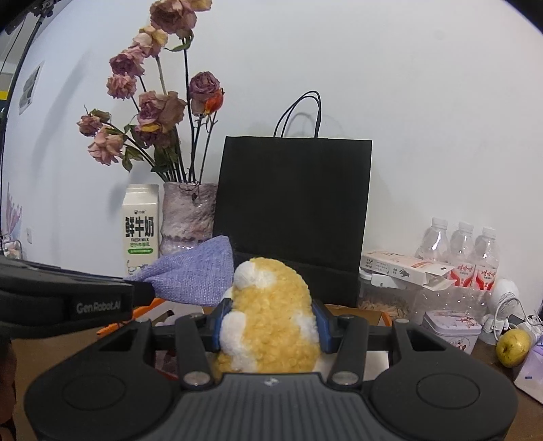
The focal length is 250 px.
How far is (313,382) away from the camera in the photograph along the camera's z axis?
0.055m

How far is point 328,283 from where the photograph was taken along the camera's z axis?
38.4 centimetres

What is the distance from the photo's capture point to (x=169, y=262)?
208mm

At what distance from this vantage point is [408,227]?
0.442m

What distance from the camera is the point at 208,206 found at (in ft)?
1.472

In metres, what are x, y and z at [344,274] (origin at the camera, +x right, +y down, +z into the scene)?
(0.110, 0.045, 0.373)

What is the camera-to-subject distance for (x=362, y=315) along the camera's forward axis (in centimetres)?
36.3

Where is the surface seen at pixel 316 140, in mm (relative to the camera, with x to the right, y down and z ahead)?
(68, -162, 364)

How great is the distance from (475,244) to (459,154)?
0.604 feet

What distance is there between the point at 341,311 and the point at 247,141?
317mm

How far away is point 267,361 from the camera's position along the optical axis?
93 mm

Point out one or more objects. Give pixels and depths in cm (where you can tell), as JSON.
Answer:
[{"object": "small tin", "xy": [451, 325], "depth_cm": 32.0}, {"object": "pouch", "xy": [197, 275], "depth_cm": 19.7}, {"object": "yellow-green apple", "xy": [512, 343]}, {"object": "flat carton", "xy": [403, 267], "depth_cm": 33.6}]

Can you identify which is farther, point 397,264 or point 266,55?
point 266,55

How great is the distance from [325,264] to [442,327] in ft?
0.732

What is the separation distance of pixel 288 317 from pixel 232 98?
54.3 centimetres

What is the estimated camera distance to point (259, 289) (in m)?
0.129

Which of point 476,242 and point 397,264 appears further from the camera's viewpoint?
point 476,242

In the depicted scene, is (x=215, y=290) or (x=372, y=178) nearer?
(x=215, y=290)
